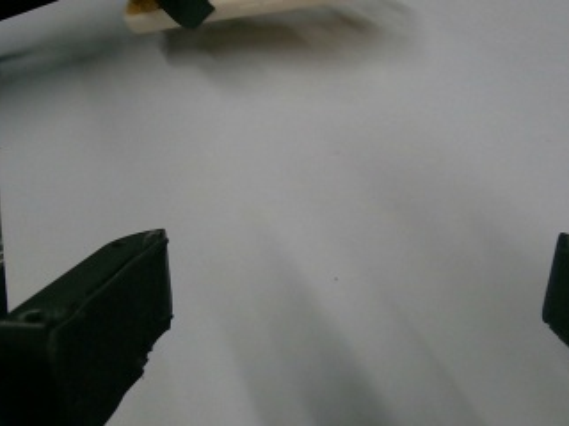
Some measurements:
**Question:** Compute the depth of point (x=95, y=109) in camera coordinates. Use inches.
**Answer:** It's about 11.1 in away.

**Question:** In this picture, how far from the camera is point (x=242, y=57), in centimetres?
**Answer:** It's roughly 28.0 cm from the lens.

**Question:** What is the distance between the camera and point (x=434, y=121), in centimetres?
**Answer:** About 20.0 cm.

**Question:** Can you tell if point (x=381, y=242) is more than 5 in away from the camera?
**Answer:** yep

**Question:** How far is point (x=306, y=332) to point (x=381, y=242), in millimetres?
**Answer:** The distance is about 50 mm.

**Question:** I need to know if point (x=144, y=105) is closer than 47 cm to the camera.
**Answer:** yep

